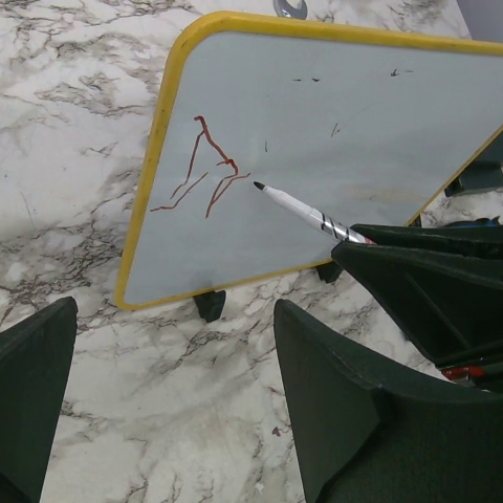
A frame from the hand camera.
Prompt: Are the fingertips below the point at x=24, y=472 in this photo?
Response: No.

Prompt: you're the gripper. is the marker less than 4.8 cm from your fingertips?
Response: No.

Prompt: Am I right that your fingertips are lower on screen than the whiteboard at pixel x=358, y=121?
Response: Yes.

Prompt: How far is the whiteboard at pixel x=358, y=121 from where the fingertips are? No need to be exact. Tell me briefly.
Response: 17 cm in a straight line.

